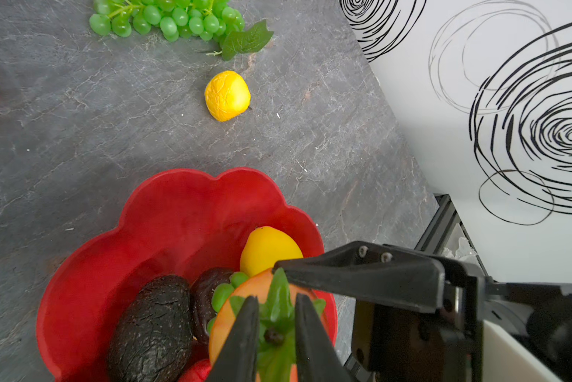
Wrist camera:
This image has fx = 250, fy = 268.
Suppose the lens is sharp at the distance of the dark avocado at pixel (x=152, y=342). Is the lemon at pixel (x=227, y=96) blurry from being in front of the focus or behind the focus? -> behind the focus
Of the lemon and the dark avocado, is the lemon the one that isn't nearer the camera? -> yes
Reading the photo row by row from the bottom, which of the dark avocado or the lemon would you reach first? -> the dark avocado
